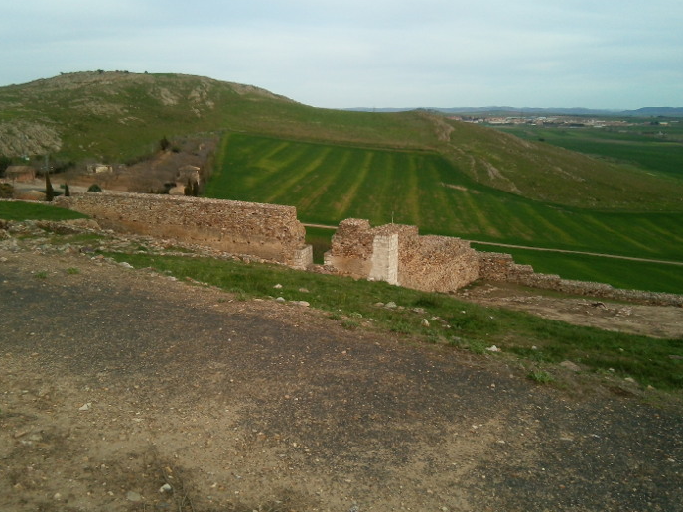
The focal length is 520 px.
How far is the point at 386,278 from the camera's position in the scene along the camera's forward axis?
19.1 metres

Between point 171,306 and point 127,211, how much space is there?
36.6 ft

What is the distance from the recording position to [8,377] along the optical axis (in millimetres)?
7443

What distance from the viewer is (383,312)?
12374 millimetres

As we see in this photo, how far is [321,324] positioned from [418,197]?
1895 inches

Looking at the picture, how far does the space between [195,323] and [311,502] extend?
5421mm

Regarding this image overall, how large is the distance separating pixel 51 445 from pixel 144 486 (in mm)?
1393

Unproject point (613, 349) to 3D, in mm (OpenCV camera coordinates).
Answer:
(6364, 2200, 12213)

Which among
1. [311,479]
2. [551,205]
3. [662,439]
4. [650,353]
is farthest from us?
[551,205]

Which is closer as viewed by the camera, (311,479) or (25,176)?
(311,479)

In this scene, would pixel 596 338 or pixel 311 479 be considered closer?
pixel 311 479

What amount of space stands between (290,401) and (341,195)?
48.2m

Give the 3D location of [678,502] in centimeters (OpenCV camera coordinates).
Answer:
(369, 270, 568)

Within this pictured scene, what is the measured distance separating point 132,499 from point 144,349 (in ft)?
12.6

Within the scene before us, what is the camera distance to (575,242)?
45164mm

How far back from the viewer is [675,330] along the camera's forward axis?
1726cm

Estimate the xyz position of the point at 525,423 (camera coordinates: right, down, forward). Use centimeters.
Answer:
(256, 233, 724)

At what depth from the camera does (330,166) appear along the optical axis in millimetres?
66201

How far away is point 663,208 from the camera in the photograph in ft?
201

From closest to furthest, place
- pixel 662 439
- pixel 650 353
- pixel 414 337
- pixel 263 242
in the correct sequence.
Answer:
1. pixel 662 439
2. pixel 414 337
3. pixel 650 353
4. pixel 263 242

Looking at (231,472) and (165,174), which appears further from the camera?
(165,174)

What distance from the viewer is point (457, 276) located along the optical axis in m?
24.7

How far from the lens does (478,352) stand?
9.79 m
